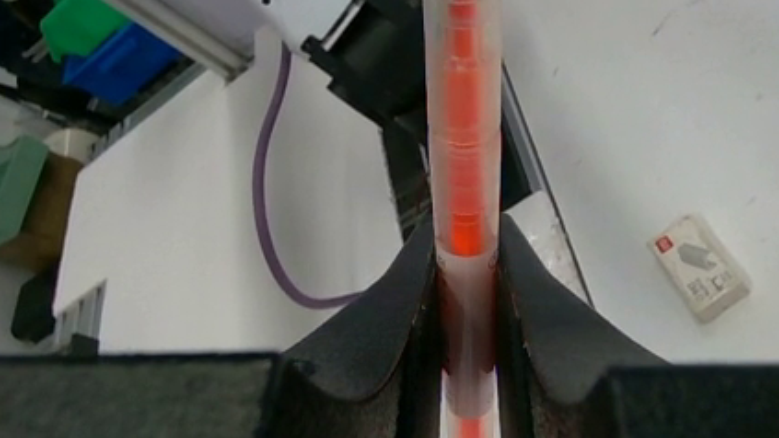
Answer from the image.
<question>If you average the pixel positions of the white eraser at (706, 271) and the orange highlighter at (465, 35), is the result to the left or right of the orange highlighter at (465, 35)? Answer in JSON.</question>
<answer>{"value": "right"}</answer>
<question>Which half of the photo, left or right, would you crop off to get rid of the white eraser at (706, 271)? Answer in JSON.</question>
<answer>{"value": "right"}</answer>
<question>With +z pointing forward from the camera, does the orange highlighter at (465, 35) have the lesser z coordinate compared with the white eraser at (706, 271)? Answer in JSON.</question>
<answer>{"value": "yes"}</answer>
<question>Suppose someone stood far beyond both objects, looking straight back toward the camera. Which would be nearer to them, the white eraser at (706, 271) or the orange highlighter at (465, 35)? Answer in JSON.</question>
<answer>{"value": "the white eraser"}</answer>
